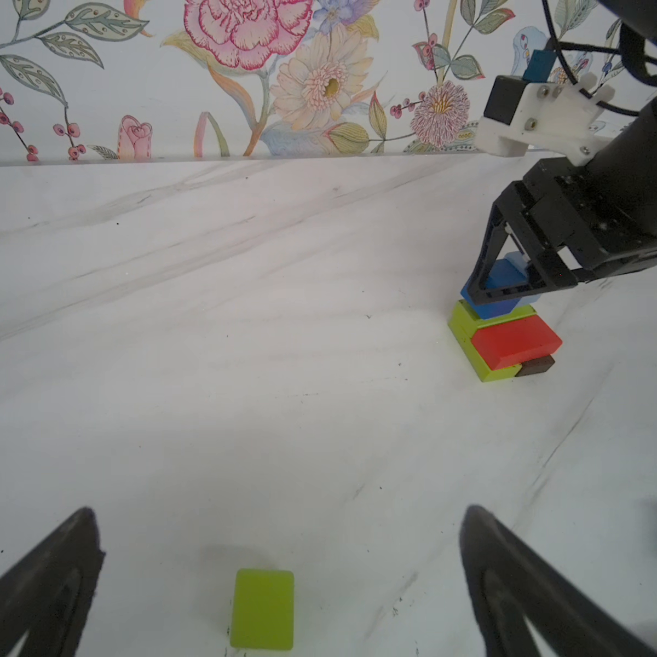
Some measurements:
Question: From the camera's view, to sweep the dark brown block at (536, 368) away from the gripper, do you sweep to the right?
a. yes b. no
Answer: a.

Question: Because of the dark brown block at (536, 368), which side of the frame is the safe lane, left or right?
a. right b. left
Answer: b.

